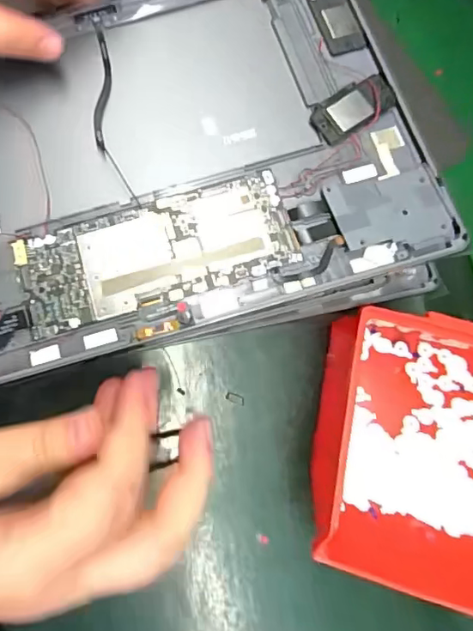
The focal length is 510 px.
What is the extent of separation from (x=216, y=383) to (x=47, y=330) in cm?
15.4

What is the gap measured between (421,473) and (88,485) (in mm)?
238

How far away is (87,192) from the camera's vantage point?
22.7 cm

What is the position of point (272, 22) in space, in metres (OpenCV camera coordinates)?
(0.019, -0.150, 0.238)

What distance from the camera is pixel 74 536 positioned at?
7.33 inches

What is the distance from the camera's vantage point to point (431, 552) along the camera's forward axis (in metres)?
0.35

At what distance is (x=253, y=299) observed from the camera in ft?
0.78

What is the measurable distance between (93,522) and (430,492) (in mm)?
240

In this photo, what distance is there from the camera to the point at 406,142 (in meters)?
0.25

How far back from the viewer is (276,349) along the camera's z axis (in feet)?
1.17

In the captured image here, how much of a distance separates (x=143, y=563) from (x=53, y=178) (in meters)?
0.15

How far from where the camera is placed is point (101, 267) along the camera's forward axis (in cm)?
22.6

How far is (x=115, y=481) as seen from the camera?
192mm

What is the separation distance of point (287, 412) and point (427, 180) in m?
0.17

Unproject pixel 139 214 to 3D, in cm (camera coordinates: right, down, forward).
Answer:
(-4.5, -4.9, 22.8)

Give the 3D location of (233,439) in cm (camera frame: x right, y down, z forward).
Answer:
(-0.8, 6.7, 35.8)

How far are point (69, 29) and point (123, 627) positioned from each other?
339 mm

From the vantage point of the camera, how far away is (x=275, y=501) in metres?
0.36
